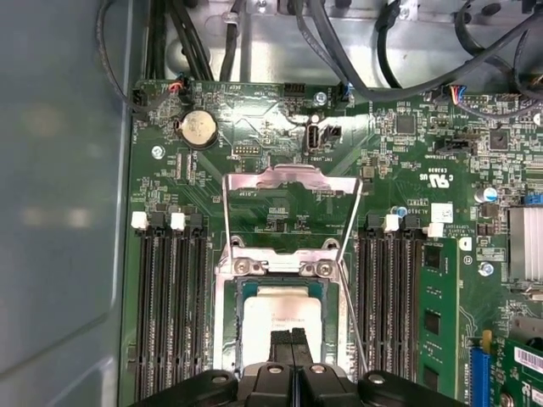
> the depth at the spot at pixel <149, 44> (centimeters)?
21.3
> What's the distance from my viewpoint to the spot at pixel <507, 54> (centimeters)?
20.2
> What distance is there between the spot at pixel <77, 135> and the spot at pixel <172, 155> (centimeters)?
5.9
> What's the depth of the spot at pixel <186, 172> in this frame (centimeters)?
19.6
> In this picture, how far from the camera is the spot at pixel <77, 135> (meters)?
0.144
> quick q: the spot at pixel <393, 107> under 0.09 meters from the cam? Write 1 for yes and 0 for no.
0
